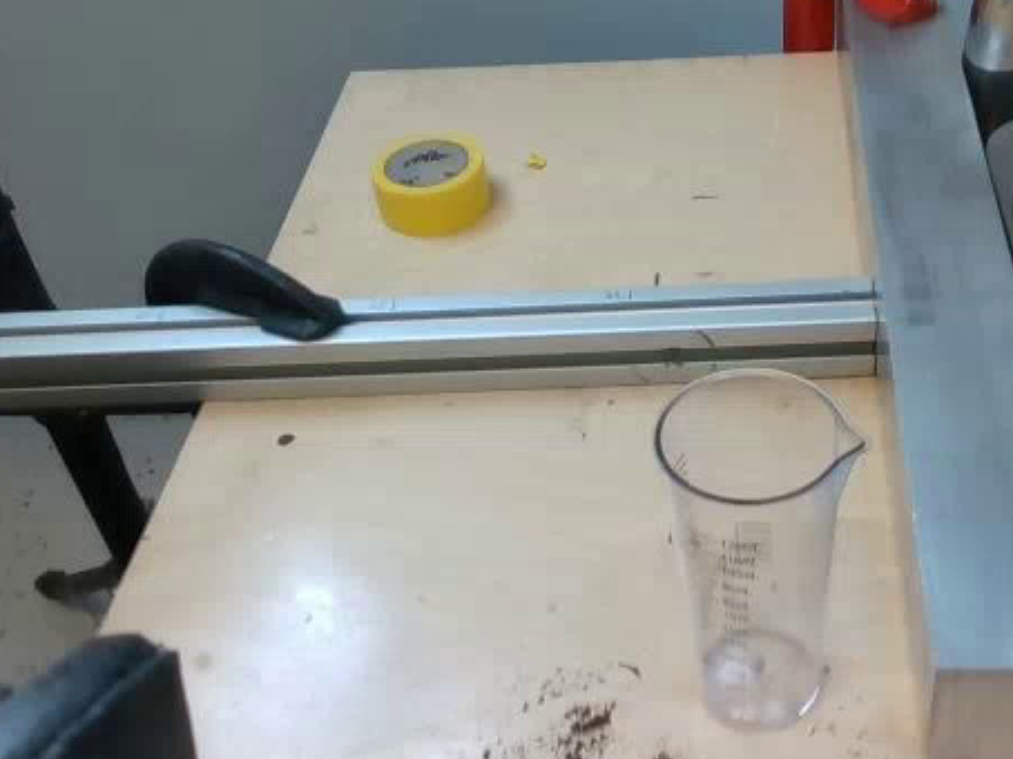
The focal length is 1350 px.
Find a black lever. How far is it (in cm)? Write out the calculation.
Pixel: (239, 284)
Edges: (147, 264), (344, 313)
Apparent size = sqrt((344 - 147)^2 + (313 - 264)^2) = 203 px
Real size: about 8.9 cm
Distance = focal length * real size / apparent size = 1350 * 8.9 / 203 = 59.2 cm
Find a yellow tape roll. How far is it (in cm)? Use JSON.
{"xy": [431, 184], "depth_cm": 63.8}
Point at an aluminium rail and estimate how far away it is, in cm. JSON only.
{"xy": [393, 335], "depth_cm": 54.5}
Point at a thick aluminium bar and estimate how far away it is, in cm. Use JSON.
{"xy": [965, 402], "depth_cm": 45.5}
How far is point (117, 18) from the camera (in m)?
0.99
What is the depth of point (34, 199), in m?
1.11
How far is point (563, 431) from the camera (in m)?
0.53
